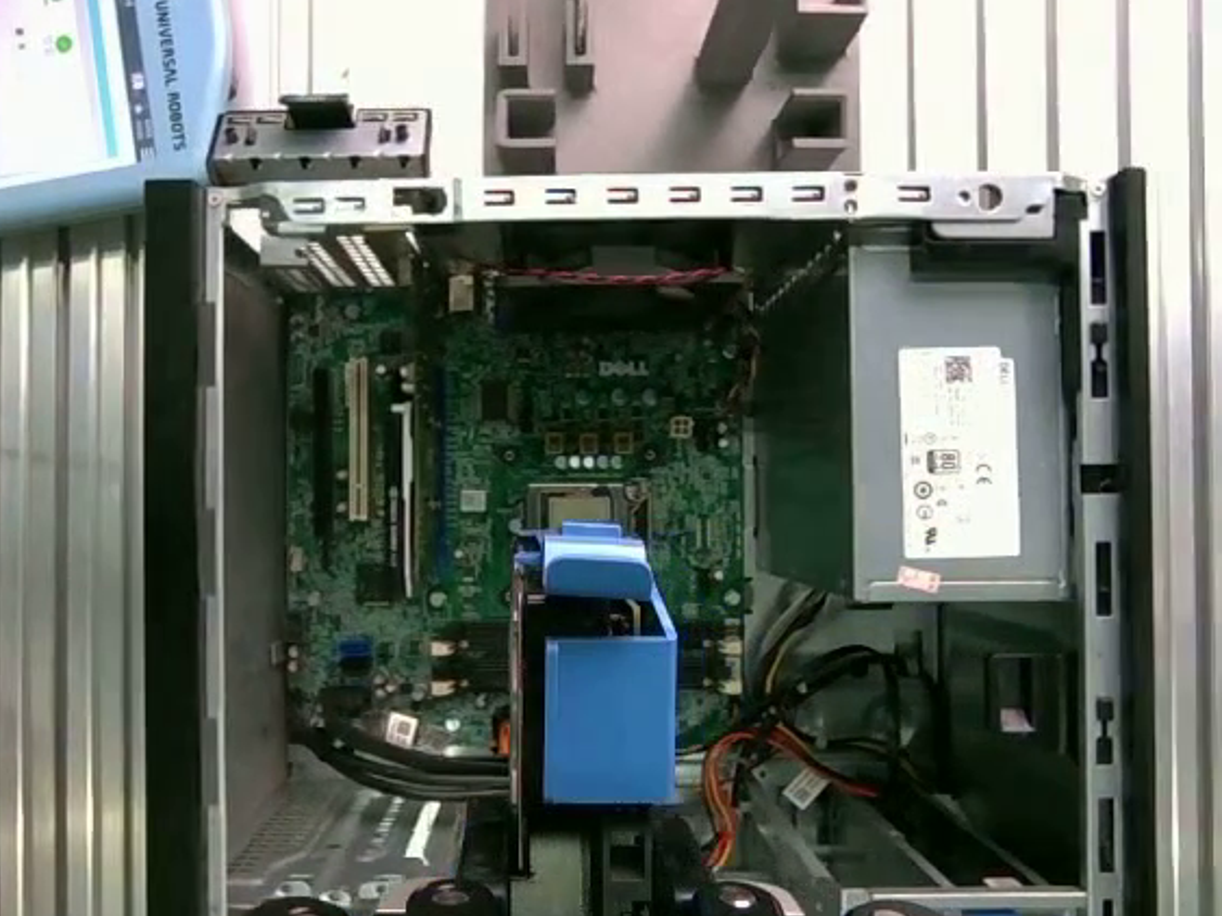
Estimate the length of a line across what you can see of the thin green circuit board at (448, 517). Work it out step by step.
Actual span ≈ 24.1 cm
Endpoints: (290, 519), (741, 515)
Span in pixels = √((741 − 290)² + (519 − 515)²) = 451 px
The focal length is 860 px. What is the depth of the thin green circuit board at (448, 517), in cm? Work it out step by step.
Distance from the camera = focal length × actual span ÷ span in pixels = 860 × 24.1 ÷ 451 = 46.0 cm
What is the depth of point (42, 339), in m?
0.483
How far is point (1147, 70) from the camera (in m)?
0.474
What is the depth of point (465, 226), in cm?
31.6
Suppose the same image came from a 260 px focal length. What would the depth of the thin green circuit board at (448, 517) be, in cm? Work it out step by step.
Distance from the camera = focal length × actual span ÷ span in pixels = 260 × 24.1 ÷ 451 = 13.9 cm
